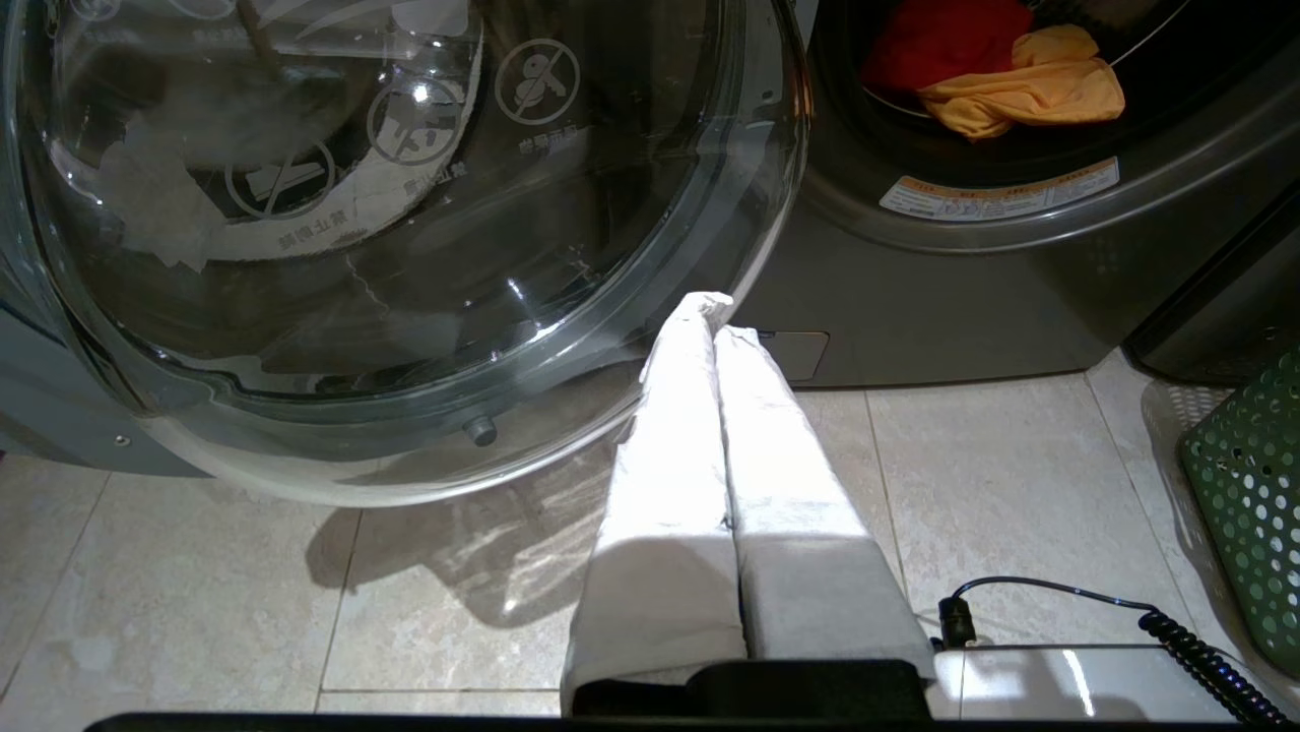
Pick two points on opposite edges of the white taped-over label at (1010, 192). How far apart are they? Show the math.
Physical span ≈ 25.0 cm
Edge pixels: (880, 204), (1116, 183)
Apparent span = √((1116 − 880)² + (204 − 183)²) = 237 px
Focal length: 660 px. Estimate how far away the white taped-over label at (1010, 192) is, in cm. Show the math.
Depth = focal length × physical span ÷ apparent span = 660 × 25.0 ÷ 237 = 69.6 cm
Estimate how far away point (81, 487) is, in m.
0.916
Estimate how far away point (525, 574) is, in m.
0.837
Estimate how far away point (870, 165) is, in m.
0.662
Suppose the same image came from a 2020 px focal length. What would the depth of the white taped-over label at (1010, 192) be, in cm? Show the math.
Depth = focal length × physical span ÷ apparent span = 2020 × 25.0 ÷ 237 = 213.1 cm
